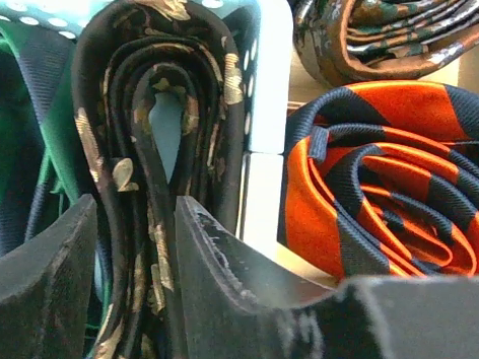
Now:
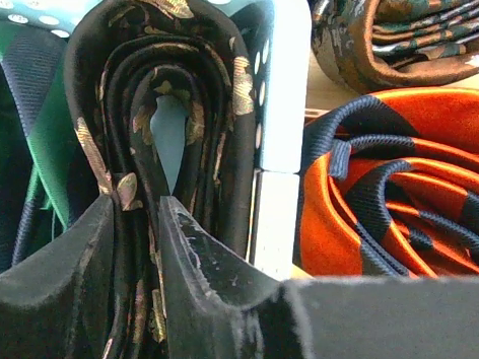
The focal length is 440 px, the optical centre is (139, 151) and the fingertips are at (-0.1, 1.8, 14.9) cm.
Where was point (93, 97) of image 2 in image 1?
[98, 92]
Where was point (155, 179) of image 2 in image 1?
[153, 164]
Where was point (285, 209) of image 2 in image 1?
[271, 186]
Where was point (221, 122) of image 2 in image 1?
[214, 113]
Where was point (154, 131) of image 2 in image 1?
[153, 121]
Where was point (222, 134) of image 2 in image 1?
[215, 125]
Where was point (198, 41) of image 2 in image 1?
[193, 41]
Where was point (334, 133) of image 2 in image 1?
[313, 119]
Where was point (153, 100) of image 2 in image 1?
[152, 95]
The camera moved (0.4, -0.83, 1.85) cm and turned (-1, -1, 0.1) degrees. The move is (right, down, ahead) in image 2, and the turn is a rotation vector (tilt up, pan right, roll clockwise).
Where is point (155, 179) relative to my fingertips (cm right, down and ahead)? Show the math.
Same point in image 1: (153, 164)
Lens distortion: small
Corrected for the turn = (153, 164) rotated by (1, 1, -0.1) degrees = (161, 156)
Disparity in y = 156 - 179 = -23 px
Pixels from centre = 156 - 151 = 5 px
Depth = (focal length × move down - pixels from centre × move ahead) / disparity = (440 × (-0.83) - 5 × 1.85) / (-23) = (-365.2 - 9.25) / (-23) = -374.45 / (-23) = 16.3 cm
Right of the camera = (x - centre x) × depth / focal length = (155 - 139) × 16.3 / 440 = 0.6 cm
Down from the camera = (y - centre y) × depth / focal length = (179 - 151) × 16.3 / 440 = 1.0 cm
Offset = (right, down, depth) - fingertips = (0.6, 1.0, 16.3) - (-0.1, 1.8, 14.9) = (0.7, -0.8, 1.4) cm
Between the fingers? maybe
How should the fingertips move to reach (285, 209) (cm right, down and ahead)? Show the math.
Same point in image 1: (271, 186)
Lens distortion: small
Corrected for the turn = (271, 186) rotated by (1, 1, -0.1) degrees = (279, 178)
Disparity in y = 178 - 209 = -31 px
Pixels from centre = 178 - 151 = 27 px
Depth = (focal length × move down - pixels from centre × move ahead) / disparity = (440 × (-0.83) - 27 × 1.85) / (-31) = (-365.2 - 49.95) / (-31) = -415.15 / (-31) = 13.4 cm
Right of the camera = (x - centre x) × depth / focal length = (285 - 139) × 13.4 / 440 = 4.4 cm
Down from the camera = (y - centre y) × depth / focal length = (209 - 151) × 13.4 / 440 = 1.8 cm
Offset = (right, down, depth) - fingertips = (4.4, 1.8, 13.4) - (-0.1, 1.8, 14.9) = (4.5, 0.0, -1.5) cm
Between the fingers? maybe
